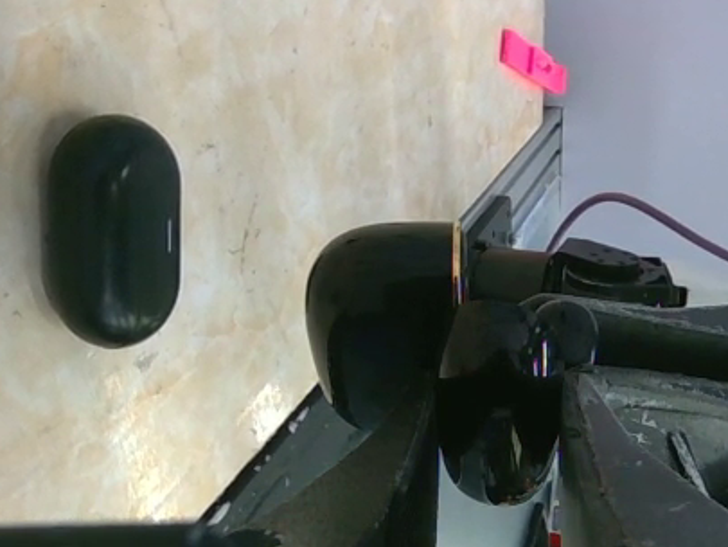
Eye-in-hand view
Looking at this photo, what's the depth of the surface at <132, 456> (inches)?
11.0 in

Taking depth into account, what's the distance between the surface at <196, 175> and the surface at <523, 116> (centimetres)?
44.7 cm

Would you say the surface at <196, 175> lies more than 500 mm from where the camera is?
No

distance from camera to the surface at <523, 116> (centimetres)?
67.7 cm

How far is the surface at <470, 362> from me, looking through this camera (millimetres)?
125 mm

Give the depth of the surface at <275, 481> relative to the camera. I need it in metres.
0.365 m

